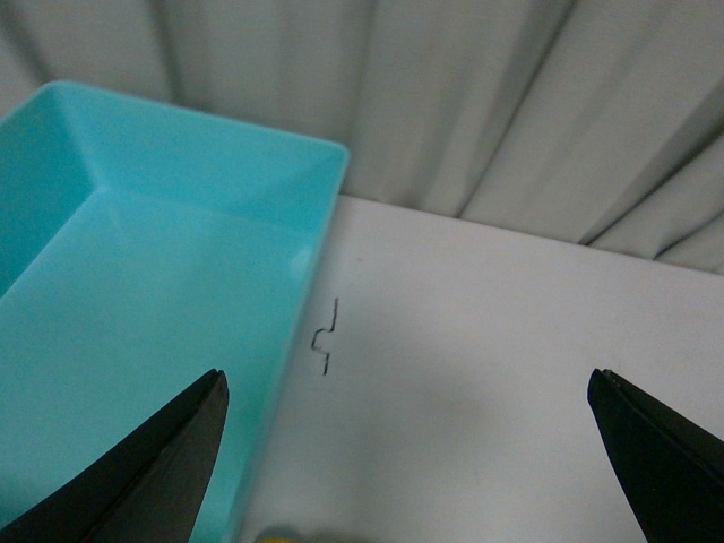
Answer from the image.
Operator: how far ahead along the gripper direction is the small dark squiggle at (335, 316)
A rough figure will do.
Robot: Approximately 0.23 m
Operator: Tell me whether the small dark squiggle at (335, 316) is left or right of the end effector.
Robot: Left
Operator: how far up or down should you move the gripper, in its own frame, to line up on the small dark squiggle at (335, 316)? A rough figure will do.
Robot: Down by 0.15 m
